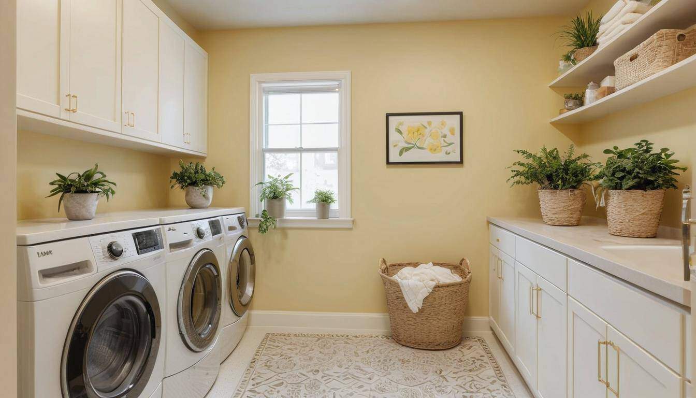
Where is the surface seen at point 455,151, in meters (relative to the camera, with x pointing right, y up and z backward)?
(0.89, 0.40, -2.62)

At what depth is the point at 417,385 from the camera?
1.92 meters

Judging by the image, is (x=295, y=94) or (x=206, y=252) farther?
(x=295, y=94)

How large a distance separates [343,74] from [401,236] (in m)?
1.46

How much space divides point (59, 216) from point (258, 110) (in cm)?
158

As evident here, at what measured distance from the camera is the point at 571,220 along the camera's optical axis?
78.2 inches

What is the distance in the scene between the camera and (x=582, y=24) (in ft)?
6.96

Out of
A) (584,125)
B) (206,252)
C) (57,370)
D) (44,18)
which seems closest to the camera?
(57,370)

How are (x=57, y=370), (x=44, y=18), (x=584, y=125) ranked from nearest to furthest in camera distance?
(x=57, y=370) → (x=44, y=18) → (x=584, y=125)

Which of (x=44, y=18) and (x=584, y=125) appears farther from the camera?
(x=584, y=125)

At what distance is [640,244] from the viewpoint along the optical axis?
1.41 metres

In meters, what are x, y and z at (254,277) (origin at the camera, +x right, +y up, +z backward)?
(-0.80, -0.67, -2.71)

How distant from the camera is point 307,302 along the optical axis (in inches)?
107

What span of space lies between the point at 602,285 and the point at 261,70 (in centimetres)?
272

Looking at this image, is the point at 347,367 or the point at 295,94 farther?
the point at 295,94

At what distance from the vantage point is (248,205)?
2.78m

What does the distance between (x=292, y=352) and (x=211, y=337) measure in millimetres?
650

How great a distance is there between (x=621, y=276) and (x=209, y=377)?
2.09m

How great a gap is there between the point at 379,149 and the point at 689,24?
185cm

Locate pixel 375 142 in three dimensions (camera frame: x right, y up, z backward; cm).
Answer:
(23, 48, -268)

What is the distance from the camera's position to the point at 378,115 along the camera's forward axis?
2.67 metres

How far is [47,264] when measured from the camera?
3.34 ft

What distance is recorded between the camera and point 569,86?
8.28 ft
